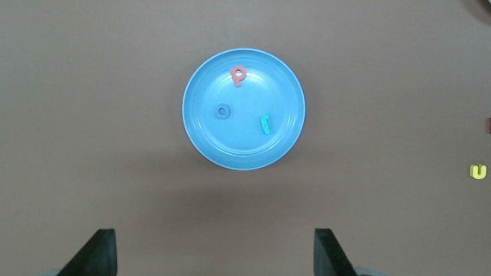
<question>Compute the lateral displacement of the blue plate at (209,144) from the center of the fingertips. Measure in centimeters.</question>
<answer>left: 3.7cm</answer>
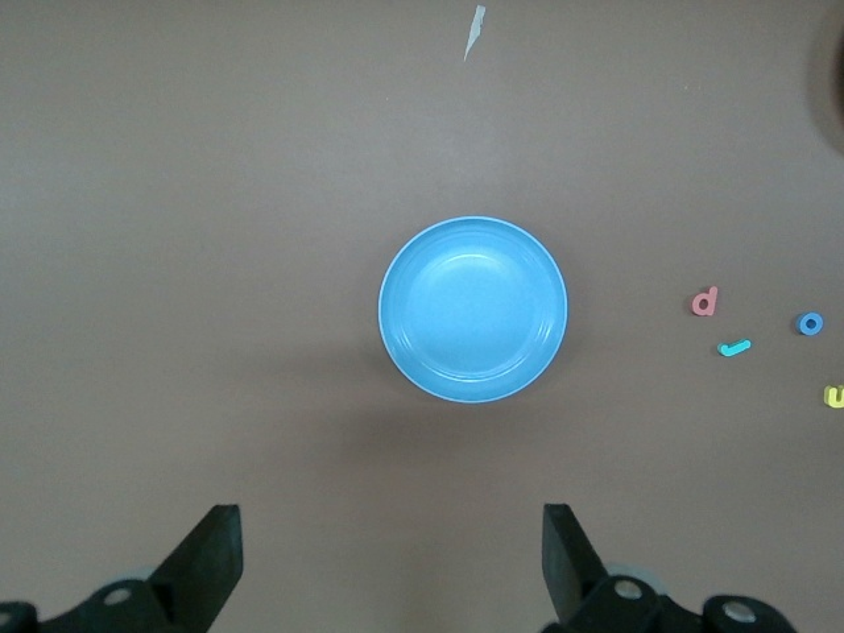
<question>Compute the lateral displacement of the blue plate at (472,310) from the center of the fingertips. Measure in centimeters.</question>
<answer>right: 6.0cm</answer>
